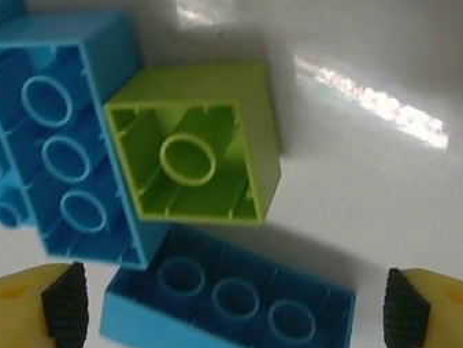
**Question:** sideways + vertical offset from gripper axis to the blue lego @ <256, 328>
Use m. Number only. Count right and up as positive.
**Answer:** [0.006, -0.043]

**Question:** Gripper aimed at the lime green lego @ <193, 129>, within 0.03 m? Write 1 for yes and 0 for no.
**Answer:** 1

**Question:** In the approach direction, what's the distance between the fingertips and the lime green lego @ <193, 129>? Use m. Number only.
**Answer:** 0.033

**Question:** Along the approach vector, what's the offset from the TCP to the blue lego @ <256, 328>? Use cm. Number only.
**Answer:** 2.8

